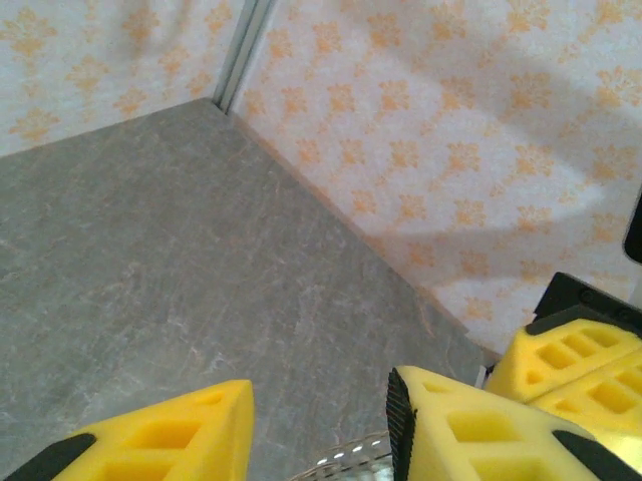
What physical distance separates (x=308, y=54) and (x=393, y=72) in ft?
0.500

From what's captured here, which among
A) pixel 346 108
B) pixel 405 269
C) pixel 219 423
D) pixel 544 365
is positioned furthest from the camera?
pixel 405 269

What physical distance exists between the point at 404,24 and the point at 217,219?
1.282ft

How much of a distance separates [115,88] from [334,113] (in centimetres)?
34.0

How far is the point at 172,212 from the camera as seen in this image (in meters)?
0.562

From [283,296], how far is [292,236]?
4.48 inches

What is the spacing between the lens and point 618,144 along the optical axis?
1.619 feet

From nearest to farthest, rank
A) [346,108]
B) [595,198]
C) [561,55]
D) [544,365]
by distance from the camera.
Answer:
1. [544,365]
2. [561,55]
3. [595,198]
4. [346,108]

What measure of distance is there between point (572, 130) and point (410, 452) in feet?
1.880

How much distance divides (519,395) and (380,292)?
21.82 inches

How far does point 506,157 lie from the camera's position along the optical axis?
0.571m

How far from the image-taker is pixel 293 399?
0.487 m

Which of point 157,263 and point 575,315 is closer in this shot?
point 575,315

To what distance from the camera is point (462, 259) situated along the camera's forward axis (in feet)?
2.246

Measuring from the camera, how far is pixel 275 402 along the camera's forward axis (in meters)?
0.475

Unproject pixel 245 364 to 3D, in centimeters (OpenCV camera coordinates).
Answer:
(-8.7, 15.1, 48.5)

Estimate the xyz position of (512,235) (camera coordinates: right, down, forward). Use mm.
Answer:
(310, -9, 621)

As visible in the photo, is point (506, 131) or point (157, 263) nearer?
point (157, 263)

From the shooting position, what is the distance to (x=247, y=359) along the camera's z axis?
0.490 m

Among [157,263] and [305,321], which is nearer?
[157,263]

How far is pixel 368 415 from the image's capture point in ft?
1.717

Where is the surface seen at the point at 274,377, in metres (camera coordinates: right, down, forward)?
(-0.052, 0.170, 0.492)

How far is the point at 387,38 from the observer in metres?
0.577
